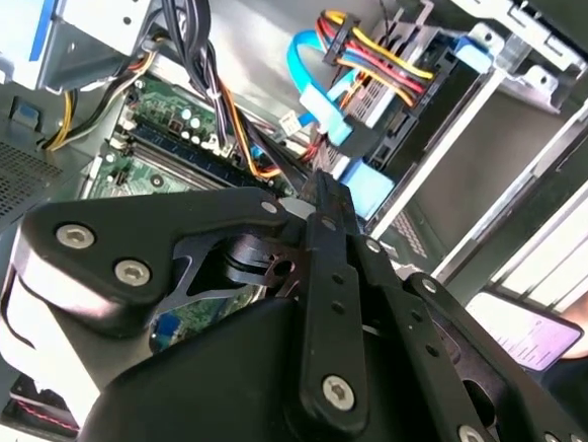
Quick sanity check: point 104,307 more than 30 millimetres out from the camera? yes
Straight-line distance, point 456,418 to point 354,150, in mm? 102 millimetres
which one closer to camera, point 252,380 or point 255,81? Pretty sure it's point 252,380.
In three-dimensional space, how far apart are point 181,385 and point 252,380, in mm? The distance is about 12 millimetres.
